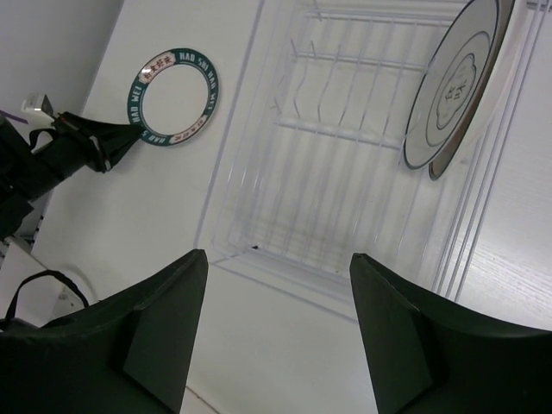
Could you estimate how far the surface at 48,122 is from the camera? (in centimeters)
approx. 53.2 centimeters
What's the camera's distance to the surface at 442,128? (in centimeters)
approx. 36.1 centimeters
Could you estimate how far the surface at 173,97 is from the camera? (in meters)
approx. 0.602 meters
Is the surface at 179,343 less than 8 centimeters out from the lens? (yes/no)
no
